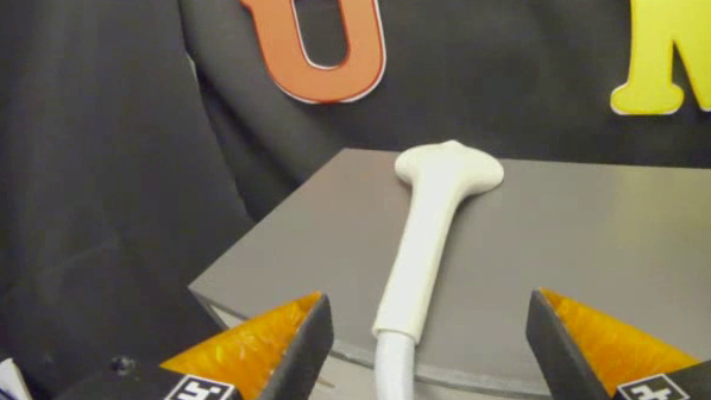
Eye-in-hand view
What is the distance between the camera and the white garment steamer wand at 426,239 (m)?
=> 0.267 meters
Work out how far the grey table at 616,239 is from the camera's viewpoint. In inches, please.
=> 9.6 inches
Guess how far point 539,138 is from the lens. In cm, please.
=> 53.7 centimeters
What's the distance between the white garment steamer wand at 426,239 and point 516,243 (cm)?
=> 7.5 centimeters
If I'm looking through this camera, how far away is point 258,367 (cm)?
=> 10.4 centimeters
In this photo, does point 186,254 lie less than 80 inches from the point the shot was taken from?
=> Yep
